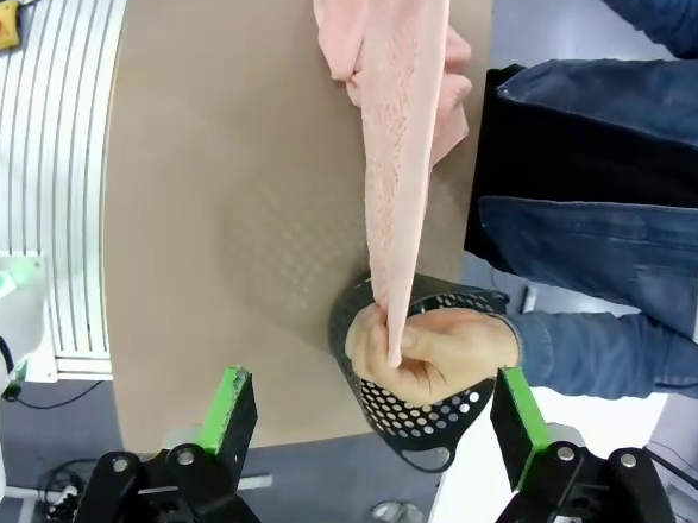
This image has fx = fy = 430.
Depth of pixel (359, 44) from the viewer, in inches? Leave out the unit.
22.2
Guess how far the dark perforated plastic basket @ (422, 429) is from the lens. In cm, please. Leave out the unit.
59.5
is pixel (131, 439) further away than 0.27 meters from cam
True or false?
True.
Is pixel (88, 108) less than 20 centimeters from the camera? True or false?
False.
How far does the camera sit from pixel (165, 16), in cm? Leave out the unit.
49.4
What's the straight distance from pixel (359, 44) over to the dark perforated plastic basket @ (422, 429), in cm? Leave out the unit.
56.5
